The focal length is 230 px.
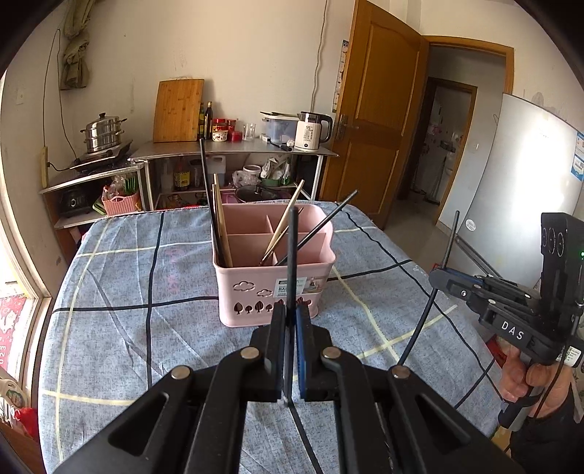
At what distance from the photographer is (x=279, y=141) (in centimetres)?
132.5

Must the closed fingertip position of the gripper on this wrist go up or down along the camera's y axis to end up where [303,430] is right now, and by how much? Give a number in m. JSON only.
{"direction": "down", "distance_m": 0.164}

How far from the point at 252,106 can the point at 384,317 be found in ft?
5.002

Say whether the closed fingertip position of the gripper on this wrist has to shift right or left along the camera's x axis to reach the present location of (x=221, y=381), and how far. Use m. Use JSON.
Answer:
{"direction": "left", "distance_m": 0.022}

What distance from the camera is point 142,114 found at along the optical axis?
1.039 meters

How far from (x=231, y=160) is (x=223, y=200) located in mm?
305

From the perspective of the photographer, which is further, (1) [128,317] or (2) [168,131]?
(2) [168,131]

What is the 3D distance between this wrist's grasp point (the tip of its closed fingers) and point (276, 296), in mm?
153

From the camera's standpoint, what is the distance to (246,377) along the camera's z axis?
2.72 inches

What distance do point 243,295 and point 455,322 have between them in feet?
1.279

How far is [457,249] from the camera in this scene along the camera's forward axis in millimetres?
849

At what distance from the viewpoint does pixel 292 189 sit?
5.396ft

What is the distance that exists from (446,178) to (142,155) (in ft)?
13.664

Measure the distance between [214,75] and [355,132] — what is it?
103.1 cm

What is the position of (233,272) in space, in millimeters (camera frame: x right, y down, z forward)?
(-60, 23, 237)

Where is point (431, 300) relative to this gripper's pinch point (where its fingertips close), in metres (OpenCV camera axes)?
(0.138, 0.013, 0.050)

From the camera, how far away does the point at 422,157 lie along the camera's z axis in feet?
9.210

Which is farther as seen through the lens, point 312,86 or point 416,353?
point 312,86

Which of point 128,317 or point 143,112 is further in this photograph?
point 143,112

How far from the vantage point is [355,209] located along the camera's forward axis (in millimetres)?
657

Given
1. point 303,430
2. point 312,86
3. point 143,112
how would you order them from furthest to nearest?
1. point 312,86
2. point 143,112
3. point 303,430

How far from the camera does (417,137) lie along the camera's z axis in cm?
247.5

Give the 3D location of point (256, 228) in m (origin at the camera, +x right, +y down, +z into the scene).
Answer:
(-0.045, -0.031, 0.310)

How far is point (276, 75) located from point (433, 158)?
9.853ft

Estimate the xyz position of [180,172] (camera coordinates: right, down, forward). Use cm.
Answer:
(-70.2, -50.9, 127.4)

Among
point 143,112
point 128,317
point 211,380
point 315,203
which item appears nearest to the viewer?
point 211,380

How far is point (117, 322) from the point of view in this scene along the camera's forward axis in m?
0.247
